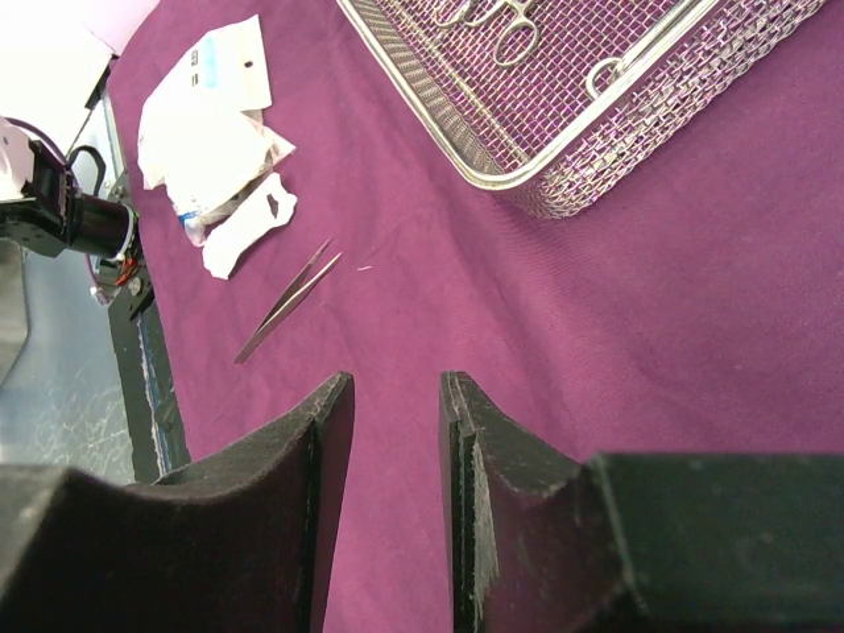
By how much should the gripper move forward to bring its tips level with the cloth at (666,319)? 6.0 centimeters forward.
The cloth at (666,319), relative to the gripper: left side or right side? Confirmed: right.
